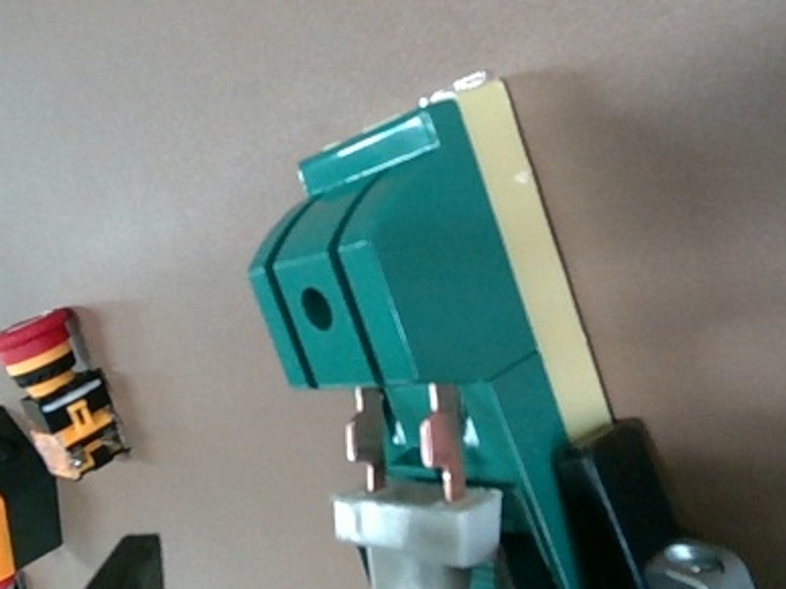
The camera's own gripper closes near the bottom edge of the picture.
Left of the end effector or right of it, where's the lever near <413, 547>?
Right.
